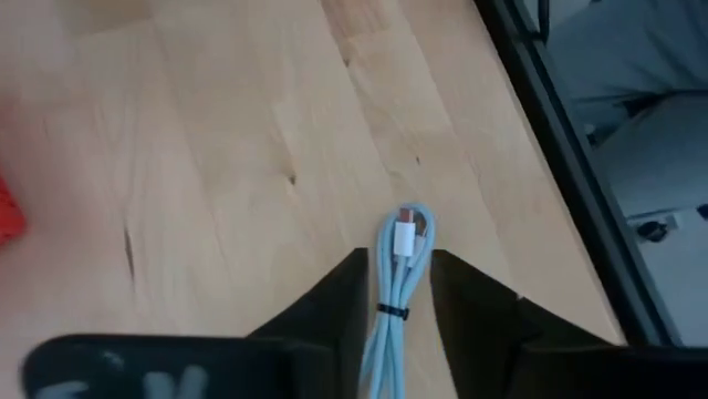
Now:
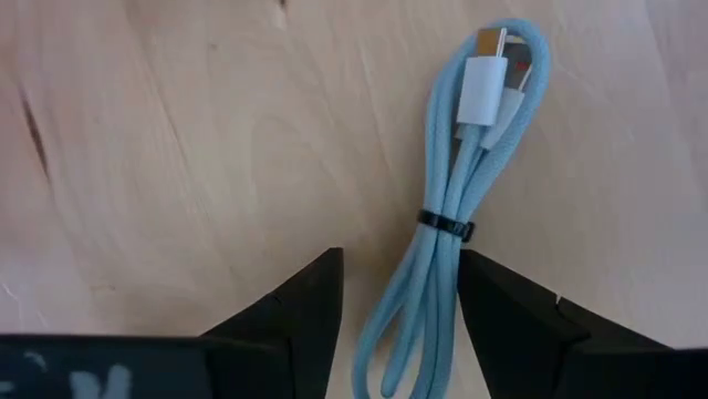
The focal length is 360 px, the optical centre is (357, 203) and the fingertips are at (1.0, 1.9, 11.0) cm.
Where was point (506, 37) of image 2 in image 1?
[413, 213]
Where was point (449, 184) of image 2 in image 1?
[393, 287]
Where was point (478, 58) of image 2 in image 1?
[401, 223]
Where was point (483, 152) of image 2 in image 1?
[409, 268]
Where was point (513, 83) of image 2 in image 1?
[419, 232]
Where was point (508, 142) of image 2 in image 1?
[420, 262]
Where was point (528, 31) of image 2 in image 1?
[424, 210]
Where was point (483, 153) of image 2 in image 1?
[409, 269]
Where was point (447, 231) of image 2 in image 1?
[394, 314]
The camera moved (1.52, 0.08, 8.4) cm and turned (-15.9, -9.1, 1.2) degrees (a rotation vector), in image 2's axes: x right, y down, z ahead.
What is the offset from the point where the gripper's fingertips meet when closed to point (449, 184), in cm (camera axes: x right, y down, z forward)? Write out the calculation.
In image 1: (393, 287)
Lens distortion: small
Corrected for the turn = (393, 287) rotated by (15.9, 9.1, -1.2) degrees = (452, 185)
Shift in x = 452 - 449 = 3 px, too small to triangulate
Depth ≈ 9.5 cm
Right of the camera = (x - centre x) × depth / focal length = (449 - 357) × 9.5 / 360 = 2.4 cm
Down from the camera = (y - centre y) × depth / focal length = (184 - 203) × 9.5 / 360 = -0.5 cm
Offset = (right, down, depth) - fingertips = (2.4, -0.5, 9.5) - (1.0, 1.9, 11.0) = (1.4, -2.4, -1.5) cm
If I closed now, would that point be between the fingertips? no
